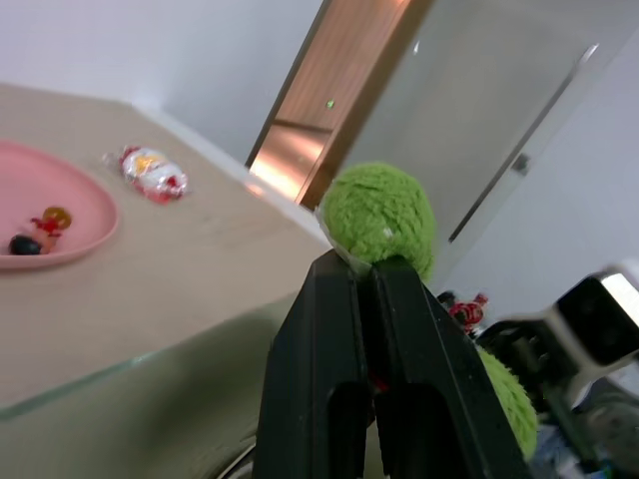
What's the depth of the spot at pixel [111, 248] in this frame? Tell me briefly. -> The camera is separated from the spot at pixel [111, 248] by 36.3 centimetres.
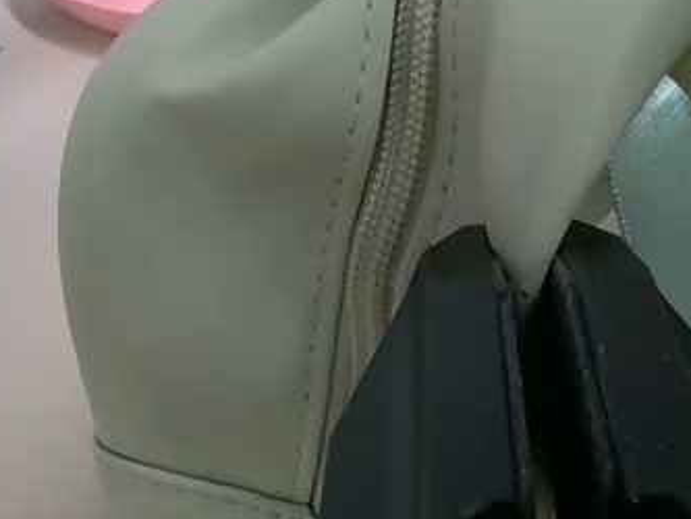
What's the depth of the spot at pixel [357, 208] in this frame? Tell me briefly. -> The camera is separated from the spot at pixel [357, 208] by 11.3 centimetres.
